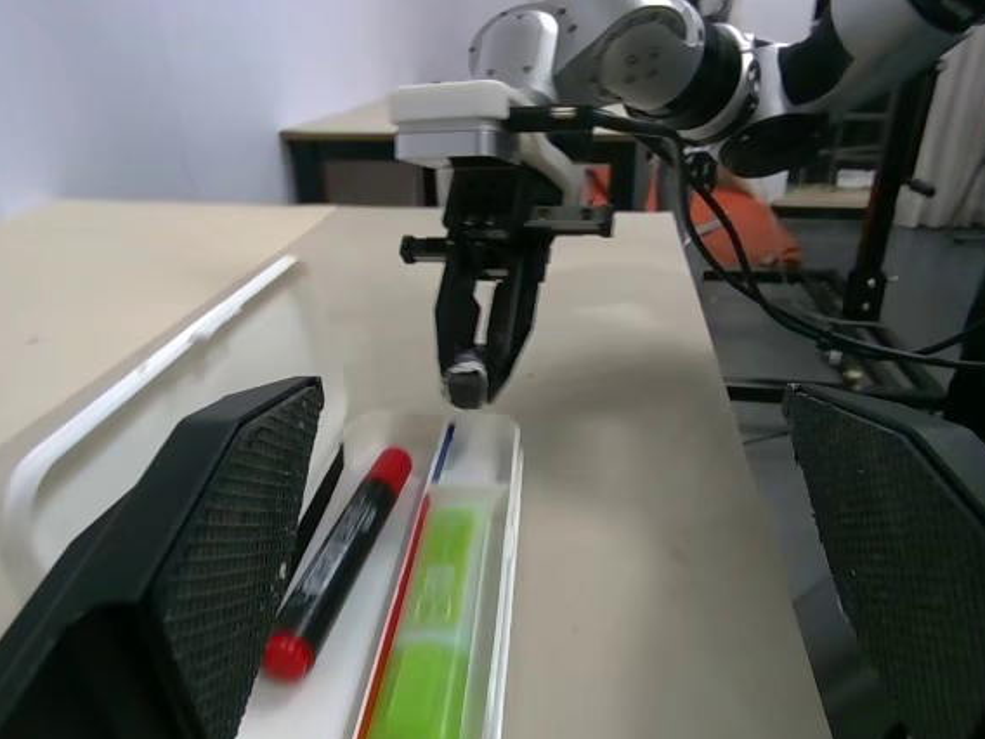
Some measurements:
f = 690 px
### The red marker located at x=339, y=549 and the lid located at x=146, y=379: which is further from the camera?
the red marker

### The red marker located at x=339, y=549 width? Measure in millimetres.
18 millimetres

